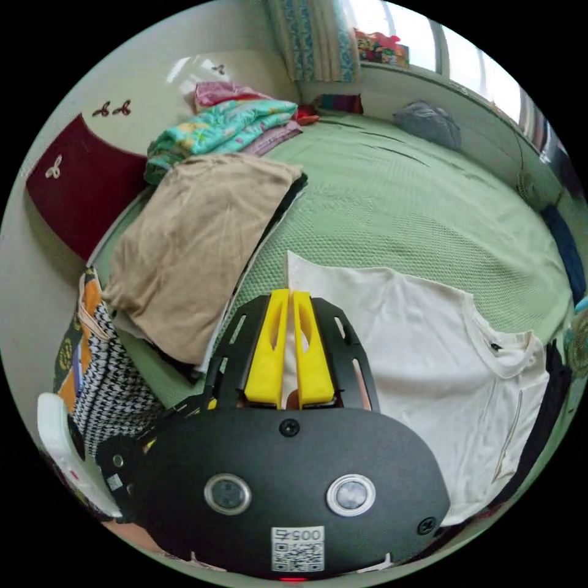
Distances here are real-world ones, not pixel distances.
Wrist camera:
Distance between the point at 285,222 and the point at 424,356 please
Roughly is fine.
Estimated: 27 cm.
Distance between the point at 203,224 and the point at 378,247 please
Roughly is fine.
Estimated: 24 cm.
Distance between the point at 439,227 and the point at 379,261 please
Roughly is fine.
Estimated: 16 cm.
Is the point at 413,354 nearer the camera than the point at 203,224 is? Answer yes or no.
Yes.
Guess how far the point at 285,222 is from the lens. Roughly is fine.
Close to 26 cm.
